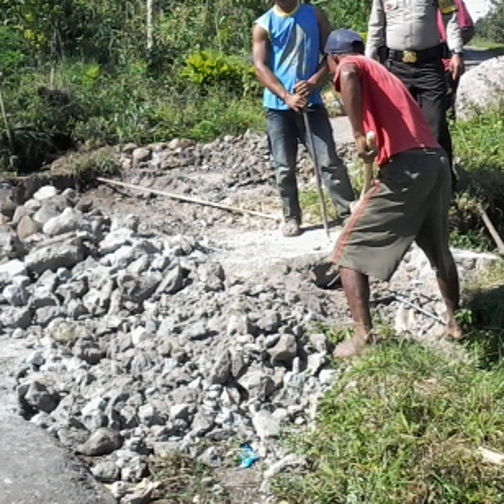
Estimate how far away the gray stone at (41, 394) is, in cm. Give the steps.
Opposite edges: (18, 397), (60, 397)
True size ≈ 19.3 cm
Size in the image = 60 - 18 = 42 px
Focal length ≈ 910 px
Depth = focal length · true size / size in the image = 910 · 19.3 / 42 = 418.2 cm
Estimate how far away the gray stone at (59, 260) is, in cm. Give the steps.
Opposite edges: (24, 263), (86, 249)
True size ≈ 37.8 cm
Size in the image = √((86 - 24)² + (263 - 249)²) = 64 px
Depth = focal length · true size / size in the image = 910 · 37.8 / 64 = 537.5 cm
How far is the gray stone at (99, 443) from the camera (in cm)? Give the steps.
Opposite edges: (81, 455), (117, 432)
True size ≈ 17.9 cm
Size in the image = √((117 - 81)² + (455 - 432)²) = 43 px
Depth = focal length · true size / size in the image = 910 · 17.9 / 43 = 378.8 cm
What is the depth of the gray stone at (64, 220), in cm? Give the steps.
Opposite edges: (41, 230), (90, 221)
True size ≈ 32.0 cm
Size in the image = √((90 - 41)² + (230 - 221)²) = 50 px
Depth = focal length · true size / size in the image = 910 · 32.0 / 50 = 582.4 cm
